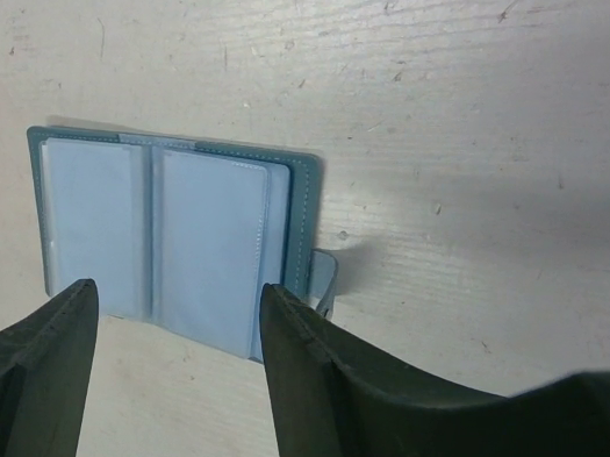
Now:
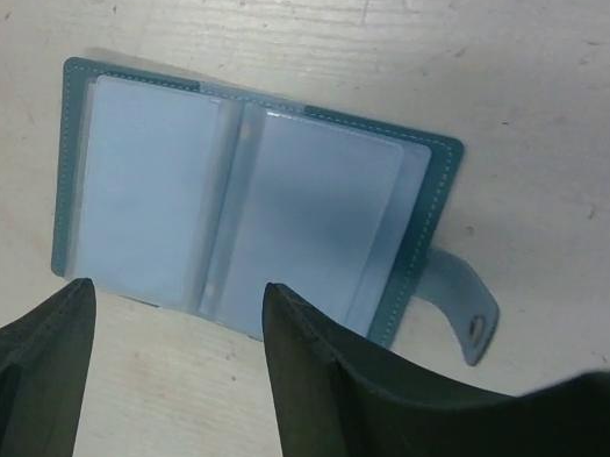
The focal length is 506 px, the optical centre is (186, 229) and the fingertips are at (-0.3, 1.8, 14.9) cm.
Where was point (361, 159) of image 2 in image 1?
[239, 182]
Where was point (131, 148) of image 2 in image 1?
[77, 191]
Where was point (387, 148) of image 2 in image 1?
[255, 170]
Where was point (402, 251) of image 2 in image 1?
[287, 257]
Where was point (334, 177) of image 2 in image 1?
[222, 199]
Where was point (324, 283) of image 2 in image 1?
[232, 289]
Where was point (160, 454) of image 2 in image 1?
[152, 448]
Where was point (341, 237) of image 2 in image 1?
[236, 249]
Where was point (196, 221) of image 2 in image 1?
[133, 246]
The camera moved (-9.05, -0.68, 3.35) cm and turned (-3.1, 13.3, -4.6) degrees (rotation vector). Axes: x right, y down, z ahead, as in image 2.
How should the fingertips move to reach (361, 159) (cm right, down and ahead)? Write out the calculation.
Same point in image 1: (239, 182)
Lens distortion: small
Without the rotation = (239, 182) rotated by (3.1, -13.3, 4.6) degrees = (126, 154)
Parallax in x = 126 - 361 = -235 px
Pixels from centre = 126 - 186 = -60 px
Depth = (focal length × move right - pixels from centre × move ahead) / parallax = (506 × (-9.05) - (-60) × 3.35) / (-235) = (-4579.3 - (-201)) / (-235) = -4378.3 / (-235) = 18.6 cm
Right of the camera = (x - centre x) × depth / focal length = (361 - 186) × 18.6 / 506 = 6.4 cm
Down from the camera = (y - centre y) × depth / focal length = (159 - 229) × 18.6 / 506 = -2.6 cm
From the fingertips = (right, down, depth) - fingertips = (6.4, -2.6, 18.6) - (-0.3, 1.8, 14.9) = (6.7, -4.4, 3.7) cm
Between the fingers? no
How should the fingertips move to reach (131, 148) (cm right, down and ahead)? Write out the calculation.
Same point in image 1: (77, 191)
Lens distortion: small
Without the rotation = (77, 191) rotated by (3.1, -13.3, 4.6) degrees = (-51, 145)
Parallax in x = -51 - 131 = -182 px
Pixels from centre = -51 - 186 = -237 px
Depth = (focal length × move right - pixels from centre × move ahead) / parallax = (506 × (-9.05) - (-237) × 3.35) / (-182) = (-4579.3 - (-793.95)) / (-182) = -3785.35 / (-182) = 20.8 cm
Right of the camera = (x - centre x) × depth / focal length = (131 - 186) × 20.8 / 506 = -2.3 cm
Down from the camera = (y - centre y) × depth / focal length = (148 - 229) × 20.8 / 506 = -3.3 cm
From the fingertips = (right, down, depth) - fingertips = (-2.3, -3.3, 20.8) - (-0.3, 1.8, 14.9) = (-2.0, -5.1, 5.9) cm
Between the fingers? no
